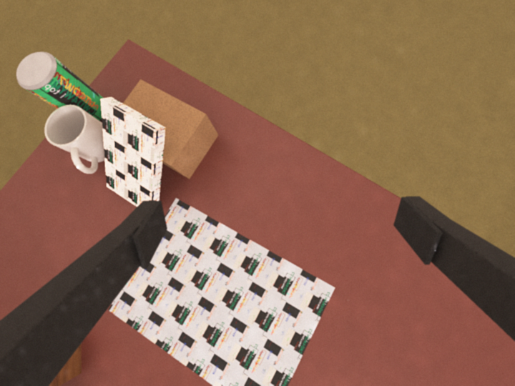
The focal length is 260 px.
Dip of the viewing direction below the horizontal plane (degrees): 76 degrees
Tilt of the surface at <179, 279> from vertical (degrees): 90 degrees
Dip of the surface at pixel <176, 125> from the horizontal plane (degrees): 0 degrees
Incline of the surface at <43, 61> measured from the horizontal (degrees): 0 degrees
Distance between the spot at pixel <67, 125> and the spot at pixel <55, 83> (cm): 8.0 cm
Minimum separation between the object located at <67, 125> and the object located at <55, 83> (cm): 0.5 cm
